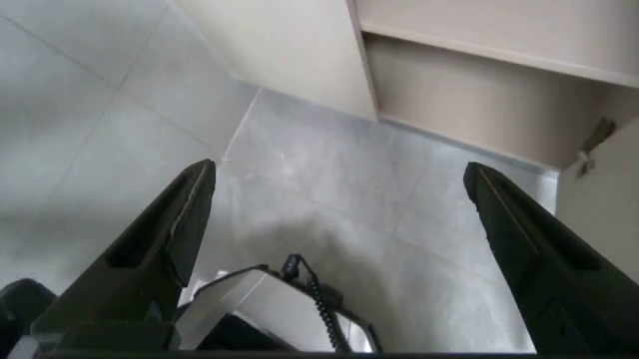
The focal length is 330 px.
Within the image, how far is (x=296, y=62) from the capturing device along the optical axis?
25.18 inches

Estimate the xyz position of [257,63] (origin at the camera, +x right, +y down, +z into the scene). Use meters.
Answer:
(-0.137, -0.254, 0.735)

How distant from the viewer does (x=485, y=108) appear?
0.64 meters

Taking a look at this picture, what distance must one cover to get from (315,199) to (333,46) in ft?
1.37

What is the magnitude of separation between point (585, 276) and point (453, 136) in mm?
629

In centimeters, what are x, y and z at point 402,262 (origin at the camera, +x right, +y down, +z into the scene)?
(18.8, 19.2, 73.2)

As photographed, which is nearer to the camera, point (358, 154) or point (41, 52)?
point (41, 52)

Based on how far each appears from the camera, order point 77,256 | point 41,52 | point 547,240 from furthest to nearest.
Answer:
point 77,256 → point 41,52 → point 547,240

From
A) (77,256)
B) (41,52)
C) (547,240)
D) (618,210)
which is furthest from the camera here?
(77,256)

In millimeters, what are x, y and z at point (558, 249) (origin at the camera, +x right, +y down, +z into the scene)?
(60, 18, 82)

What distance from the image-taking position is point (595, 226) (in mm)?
420

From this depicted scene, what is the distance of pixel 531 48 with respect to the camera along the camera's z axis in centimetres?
38.9

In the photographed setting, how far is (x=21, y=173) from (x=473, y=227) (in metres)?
0.87

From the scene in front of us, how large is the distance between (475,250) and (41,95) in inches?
33.80

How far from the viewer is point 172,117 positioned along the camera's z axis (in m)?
0.78

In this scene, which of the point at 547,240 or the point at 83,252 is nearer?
the point at 547,240

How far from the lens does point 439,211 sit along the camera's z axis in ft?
2.41

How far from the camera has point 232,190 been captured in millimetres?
926

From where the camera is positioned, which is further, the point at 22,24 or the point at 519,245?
the point at 22,24

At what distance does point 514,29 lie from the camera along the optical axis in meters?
0.40

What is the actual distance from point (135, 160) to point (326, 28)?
53.5 centimetres

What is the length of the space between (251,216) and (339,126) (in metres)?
0.34

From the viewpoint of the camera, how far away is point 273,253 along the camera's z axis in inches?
32.94
